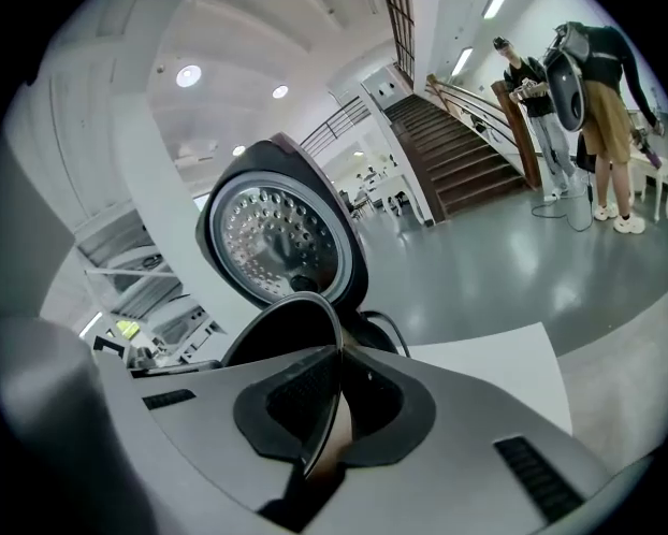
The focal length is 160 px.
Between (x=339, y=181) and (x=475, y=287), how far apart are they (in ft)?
17.632

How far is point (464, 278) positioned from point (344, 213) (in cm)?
132.4

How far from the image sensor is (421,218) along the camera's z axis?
1.994 meters

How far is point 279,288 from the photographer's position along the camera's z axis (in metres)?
0.278

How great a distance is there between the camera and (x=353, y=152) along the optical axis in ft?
14.847

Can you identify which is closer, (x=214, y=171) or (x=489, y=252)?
(x=489, y=252)

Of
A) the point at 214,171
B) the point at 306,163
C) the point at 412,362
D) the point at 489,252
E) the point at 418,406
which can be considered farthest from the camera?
the point at 214,171

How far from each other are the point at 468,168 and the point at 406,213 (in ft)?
4.348

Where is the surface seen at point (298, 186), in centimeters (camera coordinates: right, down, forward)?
(-3.9, -8.6, 16.0)

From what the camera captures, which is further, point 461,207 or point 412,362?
point 461,207

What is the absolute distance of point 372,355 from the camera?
87 mm

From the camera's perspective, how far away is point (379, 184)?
2009 millimetres

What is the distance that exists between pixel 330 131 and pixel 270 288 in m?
6.080

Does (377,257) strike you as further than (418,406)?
Yes

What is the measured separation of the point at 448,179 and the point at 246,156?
2655 mm

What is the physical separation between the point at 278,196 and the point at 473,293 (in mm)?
1281

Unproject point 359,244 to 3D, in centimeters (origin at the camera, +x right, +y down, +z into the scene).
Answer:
(2.9, -2.7, 18.4)

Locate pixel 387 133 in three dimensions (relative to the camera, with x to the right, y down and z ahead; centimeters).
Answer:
(59.4, -153.3, 148.4)

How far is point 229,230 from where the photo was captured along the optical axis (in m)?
0.224

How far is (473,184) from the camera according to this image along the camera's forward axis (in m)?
1.586

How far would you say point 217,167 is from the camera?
181.13 inches

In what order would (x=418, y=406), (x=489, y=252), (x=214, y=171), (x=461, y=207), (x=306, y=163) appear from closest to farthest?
(x=418, y=406) → (x=306, y=163) → (x=489, y=252) → (x=461, y=207) → (x=214, y=171)

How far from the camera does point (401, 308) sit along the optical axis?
1233 millimetres
